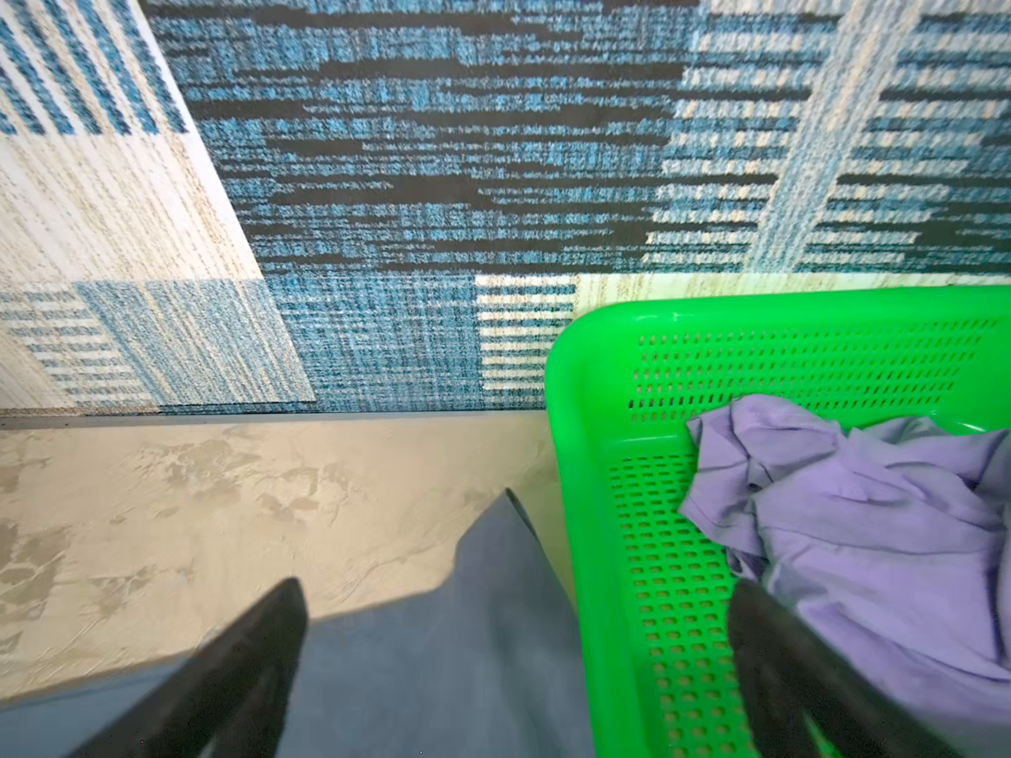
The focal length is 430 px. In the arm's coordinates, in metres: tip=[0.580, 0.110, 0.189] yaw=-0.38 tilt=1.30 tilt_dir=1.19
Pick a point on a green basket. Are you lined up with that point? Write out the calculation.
Green basket: pixel (986, 359)
Spot straight below the gripper: (517, 753)
Gap right in the image ~ 0.328 m
Gap up in the image ~ 0.187 m
Image right, in the arm's axes = (cos(yaw), sin(yaw)) = (cos(-0.38), sin(-0.38)) = (0.929, -0.371)
Image up, in the arm's axes = (-sin(yaw), cos(yaw)) = (0.371, 0.929)
Move = gap right * image right + gap up * image up = 0.328 * (0.929, -0.371) + 0.187 * (0.371, 0.929) = (0.374, 0.052) m
Goal = tip + move = (0.580, 0.110) + (0.374, 0.052) = (0.954, 0.162) m
Distance to move = sqrt(0.374**2 + 0.052**2) = 0.378 m
Lined up (within 0.02 m)? 0.378 >= 0.02, so no
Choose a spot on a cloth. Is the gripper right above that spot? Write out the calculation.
Cloth: pixel (914, 535)
Spot straight below the gripper: (517, 753)
Gap right in the image ~ 0.213 m
Gap up in the image ~ 0.076 m
Image right, in the arm's axes = (cos(yaw), sin(yaw)) = (cos(-0.38), sin(-0.38)) = (0.929, -0.371)
Image up, in the arm's axes = (-sin(yaw), cos(yaw)) = (0.371, 0.929)
Move = gap right * image right + gap up * image up = 0.213 * (0.929, -0.371) + 0.076 * (0.371, 0.929) = (0.226, -0.008) m
Goal = tip + move = (0.580, 0.110) + (0.226, -0.008) = (0.806, 0.102) m
Distance to move = sqrt(0.226**2 + (-0.008)**2) = 0.226 m
Lined up (within 0.02 m)? 0.226 >= 0.02, so no
